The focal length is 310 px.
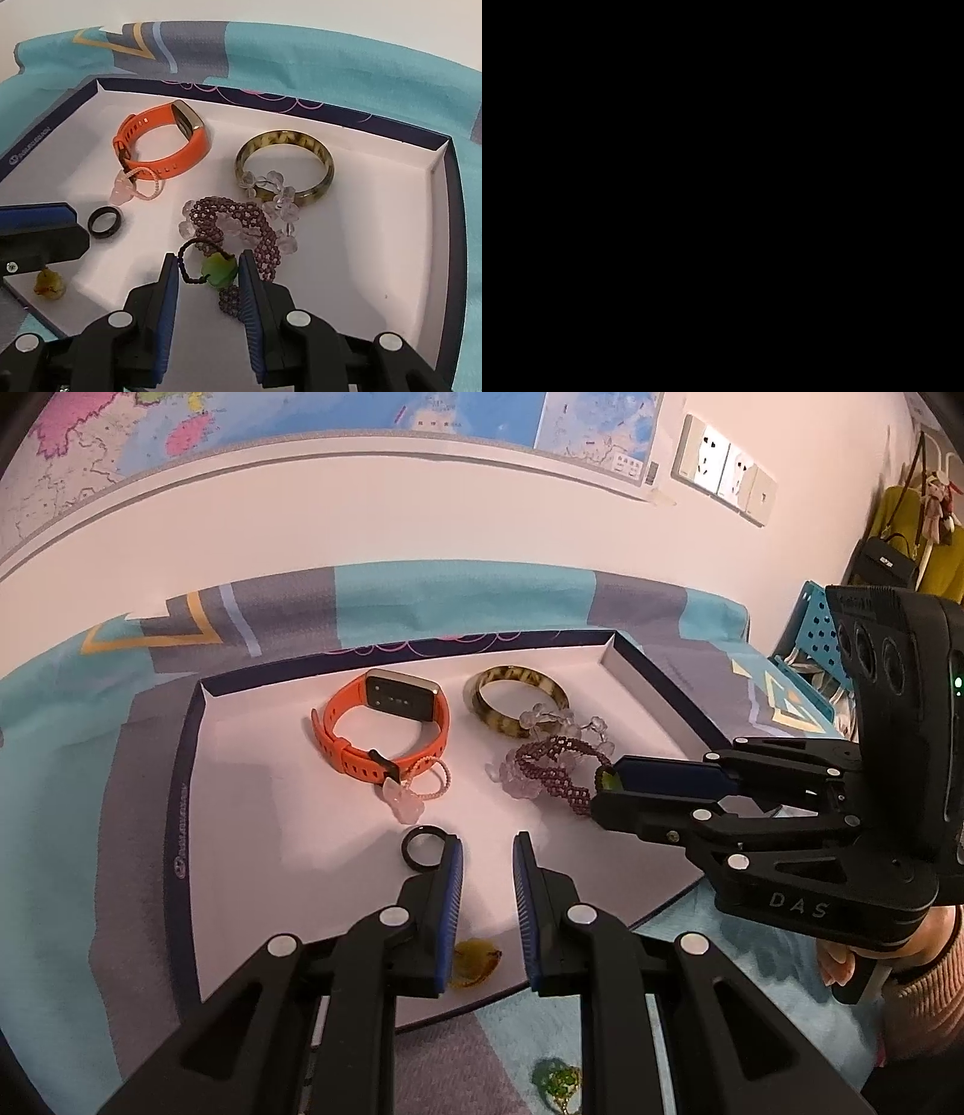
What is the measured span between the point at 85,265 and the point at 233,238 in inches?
3.39

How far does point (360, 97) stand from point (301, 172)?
122 mm

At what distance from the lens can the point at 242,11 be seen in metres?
0.27

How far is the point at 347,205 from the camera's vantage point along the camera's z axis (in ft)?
0.56

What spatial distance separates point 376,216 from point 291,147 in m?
0.07

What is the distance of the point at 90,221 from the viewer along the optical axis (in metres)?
0.17

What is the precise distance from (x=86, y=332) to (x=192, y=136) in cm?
14.2

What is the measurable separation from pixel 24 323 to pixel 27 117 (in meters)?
0.25

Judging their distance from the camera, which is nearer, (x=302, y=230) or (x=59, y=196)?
(x=302, y=230)

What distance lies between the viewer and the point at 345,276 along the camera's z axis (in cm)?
14.4

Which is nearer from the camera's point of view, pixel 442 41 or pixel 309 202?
pixel 309 202

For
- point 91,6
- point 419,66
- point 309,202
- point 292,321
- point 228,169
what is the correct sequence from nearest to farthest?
1. point 292,321
2. point 309,202
3. point 228,169
4. point 419,66
5. point 91,6

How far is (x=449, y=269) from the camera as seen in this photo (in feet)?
0.40

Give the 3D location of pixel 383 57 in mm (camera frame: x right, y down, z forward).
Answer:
(127, -117, 227)

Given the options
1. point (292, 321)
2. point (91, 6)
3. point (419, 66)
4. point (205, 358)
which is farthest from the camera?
point (91, 6)

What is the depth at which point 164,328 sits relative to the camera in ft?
0.27

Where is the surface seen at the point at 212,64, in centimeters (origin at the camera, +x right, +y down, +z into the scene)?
(-2.8, -13.8, 30.1)

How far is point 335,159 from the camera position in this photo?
194 millimetres

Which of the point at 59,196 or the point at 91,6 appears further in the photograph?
the point at 91,6

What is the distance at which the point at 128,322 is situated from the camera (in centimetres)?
7.4

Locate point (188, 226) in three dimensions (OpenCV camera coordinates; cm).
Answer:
(-2.8, 1.7, 16.6)

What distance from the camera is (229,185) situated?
0.19m

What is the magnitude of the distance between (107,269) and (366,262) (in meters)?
0.14
